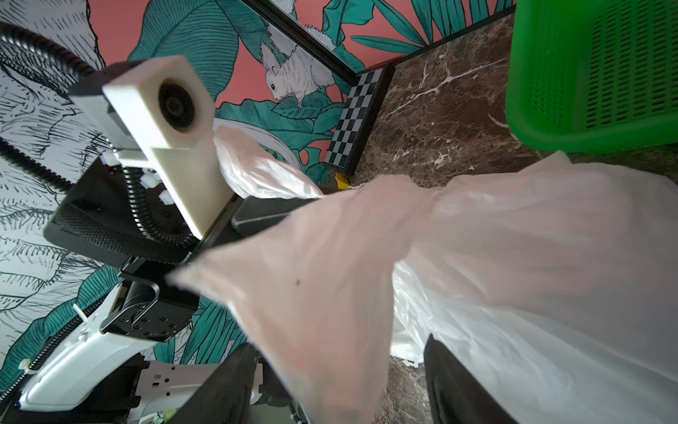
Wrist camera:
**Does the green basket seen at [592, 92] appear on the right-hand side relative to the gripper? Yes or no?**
Yes

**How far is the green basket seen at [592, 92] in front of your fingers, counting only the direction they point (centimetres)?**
Around 25.9 centimetres forward.

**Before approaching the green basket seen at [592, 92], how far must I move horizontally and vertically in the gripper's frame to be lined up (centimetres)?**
Move 30.7 centimetres right and 8.7 centimetres up.

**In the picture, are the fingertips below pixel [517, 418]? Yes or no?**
No.

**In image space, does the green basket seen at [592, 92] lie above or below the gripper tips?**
In the image, the green basket seen at [592, 92] is above the gripper tips.

